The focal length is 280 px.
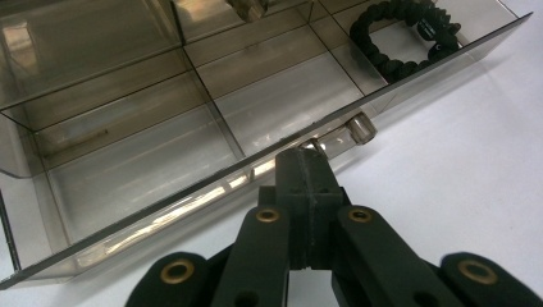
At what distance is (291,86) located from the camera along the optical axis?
145mm

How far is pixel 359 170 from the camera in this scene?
131mm

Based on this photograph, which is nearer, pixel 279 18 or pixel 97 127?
pixel 97 127

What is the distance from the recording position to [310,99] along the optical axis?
14.3 centimetres

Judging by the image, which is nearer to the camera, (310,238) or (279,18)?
(310,238)

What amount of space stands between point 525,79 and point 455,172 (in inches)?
3.22

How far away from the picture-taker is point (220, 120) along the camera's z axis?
0.13 metres

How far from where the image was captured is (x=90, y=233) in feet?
0.37

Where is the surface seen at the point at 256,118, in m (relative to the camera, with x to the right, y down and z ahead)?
(-0.007, -0.017, 0.137)

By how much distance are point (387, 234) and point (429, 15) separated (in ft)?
0.50

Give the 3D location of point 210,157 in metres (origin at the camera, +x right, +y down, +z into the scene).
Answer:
(-0.028, 0.002, 0.127)

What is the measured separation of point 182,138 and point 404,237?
0.357ft

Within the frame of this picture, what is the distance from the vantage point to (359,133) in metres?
0.11

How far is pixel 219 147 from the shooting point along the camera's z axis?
0.425 feet

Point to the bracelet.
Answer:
(400, 35)

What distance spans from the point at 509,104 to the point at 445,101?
3.8 centimetres

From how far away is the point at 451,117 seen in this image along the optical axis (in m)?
0.15

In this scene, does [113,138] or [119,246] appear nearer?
[119,246]
